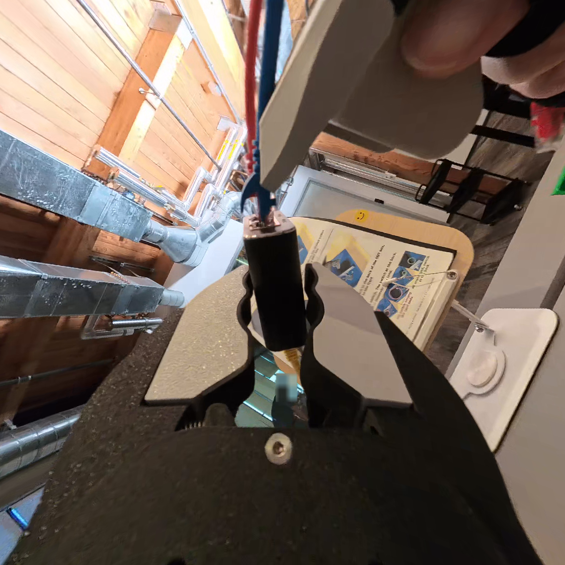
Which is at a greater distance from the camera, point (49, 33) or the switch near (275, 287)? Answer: Point (49, 33).
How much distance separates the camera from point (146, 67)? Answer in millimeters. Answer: 2067 millimeters.
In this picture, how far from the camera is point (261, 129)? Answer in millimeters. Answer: 78 millimeters.
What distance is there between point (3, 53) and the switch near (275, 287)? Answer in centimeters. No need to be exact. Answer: 263 centimeters.
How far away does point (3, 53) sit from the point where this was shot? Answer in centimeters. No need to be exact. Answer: 147 centimeters.
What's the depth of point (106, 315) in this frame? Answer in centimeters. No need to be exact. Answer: 225 centimeters.
